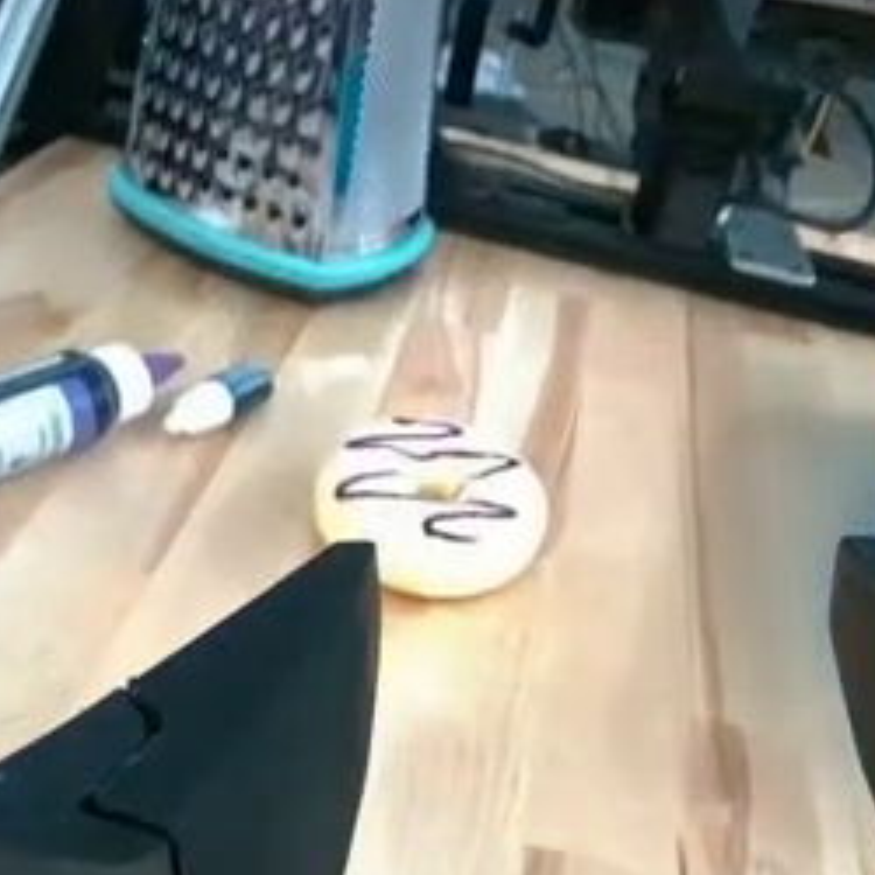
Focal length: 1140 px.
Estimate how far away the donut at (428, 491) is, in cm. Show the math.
Actual span ≈ 7.7 cm
Edges: (348, 442), (520, 573)
Span in pixels = √((520 - 348)² + (573 - 442)²) = 216 px
Distance = focal length × actual span / span in pixels = 1140 × 7.7 / 216 = 40.6 cm
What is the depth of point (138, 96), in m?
0.547
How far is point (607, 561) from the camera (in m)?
0.428
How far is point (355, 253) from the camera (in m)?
0.544
